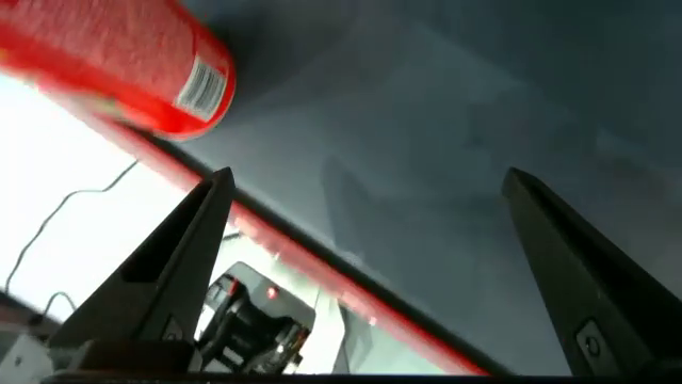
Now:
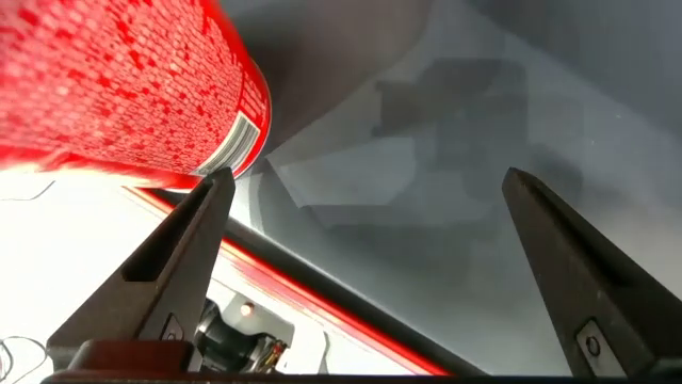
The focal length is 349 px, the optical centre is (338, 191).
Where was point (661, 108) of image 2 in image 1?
[517, 65]
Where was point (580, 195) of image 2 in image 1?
[444, 135]
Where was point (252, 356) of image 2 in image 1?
[276, 338]
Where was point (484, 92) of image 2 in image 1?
[368, 56]
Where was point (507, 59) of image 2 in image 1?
[388, 30]
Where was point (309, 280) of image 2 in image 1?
[236, 197]
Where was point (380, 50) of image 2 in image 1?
[290, 28]
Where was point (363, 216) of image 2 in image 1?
[273, 149]
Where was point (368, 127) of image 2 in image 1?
[278, 84]
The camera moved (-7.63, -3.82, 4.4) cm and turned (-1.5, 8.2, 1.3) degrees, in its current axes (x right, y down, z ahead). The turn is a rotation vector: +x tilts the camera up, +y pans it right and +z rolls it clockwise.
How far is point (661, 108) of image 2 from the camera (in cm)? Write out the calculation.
Match in image 1: (517, 65)
Lens distortion: small
With the camera's turn undone = (517, 65) rotated by (1.5, -8.2, -1.3) degrees = (456, 59)
Disparity in x = 456 - 661 = -205 px
Pixels from centre = 456 - 338 = 118 px
Depth = (focal length · move right - pixels from centre · move ahead) / disparity = (349 · (-7.63) - 118 · 4.4) / (-205) = (-2662.87 - 519.2) / (-205) = -3182.07 / (-205) = 15.5 cm
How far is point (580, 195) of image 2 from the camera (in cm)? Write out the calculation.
Match in image 1: (444, 135)
Lens distortion: small
With the camera's turn undone = (444, 135) rotated by (1.5, -8.2, -1.3) degrees = (390, 126)
Disparity in x = 390 - 580 = -190 px
Pixels from centre = 390 - 338 = 52 px
Depth = (focal length · move right - pixels from centre · move ahead) / disparity = (349 · (-7.63) - 52 · 4.4) / (-190) = (-2662.87 - 228.8) / (-190) = -2891.67 / (-190) = 15.2 cm
